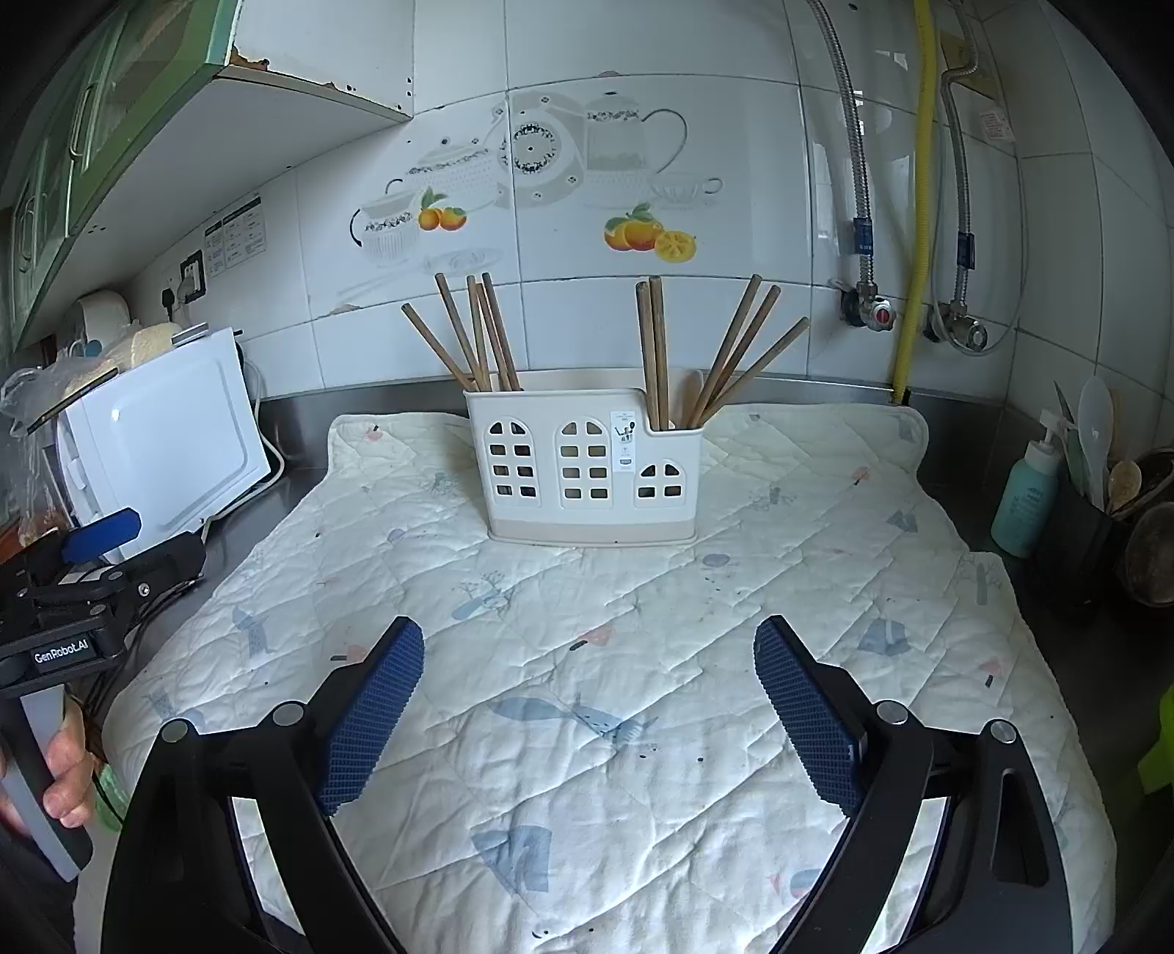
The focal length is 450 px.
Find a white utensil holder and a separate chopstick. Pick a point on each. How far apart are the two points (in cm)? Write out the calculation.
White utensil holder: pixel (564, 478), depth: about 37.6 cm
Separate chopstick: pixel (756, 369), depth: about 32.7 cm
Gap in the image plane: about 17.4 cm
Depth gap = 37.6 - 32.7 = 4.9 cm
Total distance = sqrt(gap in the image plane^2 + depth gap^2) = sqrt(17.4^2 + 4.9^2) = 18.1 cm
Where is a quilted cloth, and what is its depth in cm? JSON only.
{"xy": [588, 776], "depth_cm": 21.4}
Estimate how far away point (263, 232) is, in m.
0.47
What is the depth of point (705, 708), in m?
0.25
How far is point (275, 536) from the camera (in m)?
0.44
